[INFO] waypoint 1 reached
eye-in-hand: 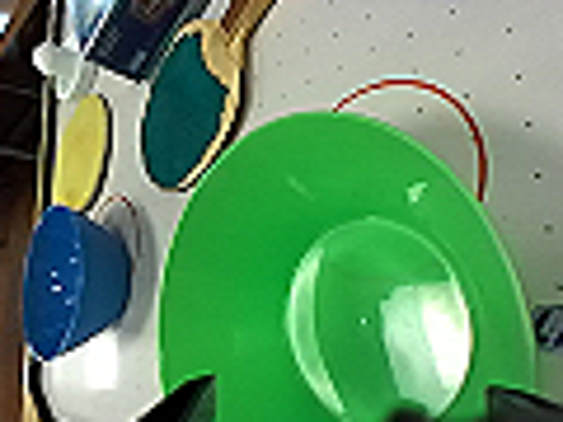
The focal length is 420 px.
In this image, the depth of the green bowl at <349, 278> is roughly 25.6 centimetres.
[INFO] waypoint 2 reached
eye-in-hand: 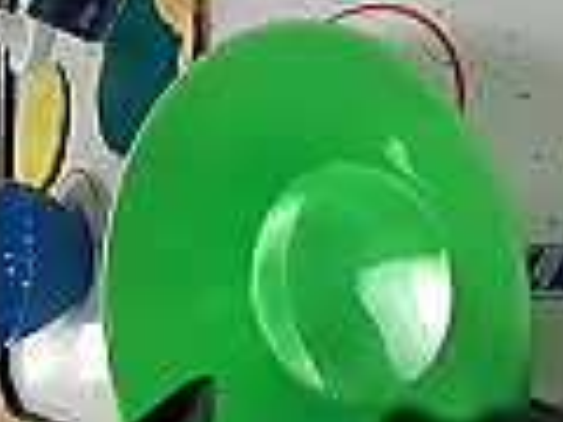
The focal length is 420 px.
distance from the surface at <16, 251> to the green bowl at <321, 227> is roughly 38.6 centimetres
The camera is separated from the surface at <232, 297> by 24.1 centimetres.
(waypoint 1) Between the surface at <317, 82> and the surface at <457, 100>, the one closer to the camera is the surface at <457, 100>.
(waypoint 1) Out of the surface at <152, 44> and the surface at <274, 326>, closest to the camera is the surface at <274, 326>.
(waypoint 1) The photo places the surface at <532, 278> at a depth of 18.9 centimetres.
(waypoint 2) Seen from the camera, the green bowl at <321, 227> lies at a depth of 21.6 centimetres.
